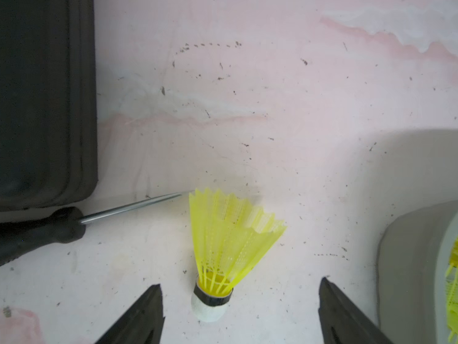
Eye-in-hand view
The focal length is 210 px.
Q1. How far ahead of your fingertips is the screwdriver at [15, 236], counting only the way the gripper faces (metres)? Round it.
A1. ~0.03m

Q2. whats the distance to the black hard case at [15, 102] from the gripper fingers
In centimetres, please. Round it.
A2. ~12cm

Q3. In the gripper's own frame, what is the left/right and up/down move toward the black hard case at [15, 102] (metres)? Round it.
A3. 0.09m left, then 0.08m up

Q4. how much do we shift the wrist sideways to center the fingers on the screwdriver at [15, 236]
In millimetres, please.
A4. 128mm left

